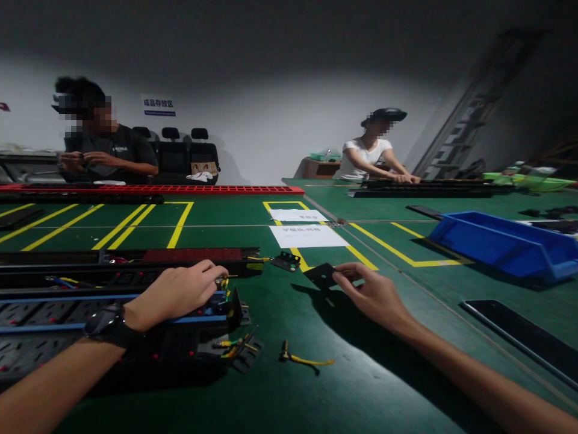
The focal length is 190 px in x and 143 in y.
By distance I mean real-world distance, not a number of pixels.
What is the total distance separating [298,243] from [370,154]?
59.41 inches

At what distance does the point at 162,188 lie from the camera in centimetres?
83.6

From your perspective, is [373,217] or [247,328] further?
[373,217]

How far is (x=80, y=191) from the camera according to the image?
66.8cm

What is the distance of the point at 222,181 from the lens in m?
2.74

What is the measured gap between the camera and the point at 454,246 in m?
0.71

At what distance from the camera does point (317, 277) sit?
41.3 centimetres

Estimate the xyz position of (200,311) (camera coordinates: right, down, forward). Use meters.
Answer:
(-0.135, 0.196, 0.268)

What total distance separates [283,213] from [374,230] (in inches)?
12.73

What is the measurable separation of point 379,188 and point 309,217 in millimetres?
644

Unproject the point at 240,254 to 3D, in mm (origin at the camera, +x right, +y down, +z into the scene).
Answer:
(-108, 112, 407)

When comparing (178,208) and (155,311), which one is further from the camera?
(178,208)

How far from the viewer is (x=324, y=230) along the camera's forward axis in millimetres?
696

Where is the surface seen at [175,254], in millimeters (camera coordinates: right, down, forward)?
(-243, 111, 364)

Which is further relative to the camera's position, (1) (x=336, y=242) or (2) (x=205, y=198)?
(2) (x=205, y=198)

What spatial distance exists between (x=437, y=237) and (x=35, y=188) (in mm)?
1696

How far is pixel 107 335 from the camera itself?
17.1cm

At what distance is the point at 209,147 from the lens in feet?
7.85

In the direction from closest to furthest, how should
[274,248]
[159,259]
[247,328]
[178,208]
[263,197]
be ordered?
[247,328]
[159,259]
[274,248]
[178,208]
[263,197]

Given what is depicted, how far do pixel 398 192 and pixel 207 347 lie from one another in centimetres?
131.0

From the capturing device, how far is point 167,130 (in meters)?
2.22

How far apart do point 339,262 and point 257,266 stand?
9.07 inches

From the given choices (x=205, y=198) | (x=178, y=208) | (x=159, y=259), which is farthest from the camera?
(x=205, y=198)
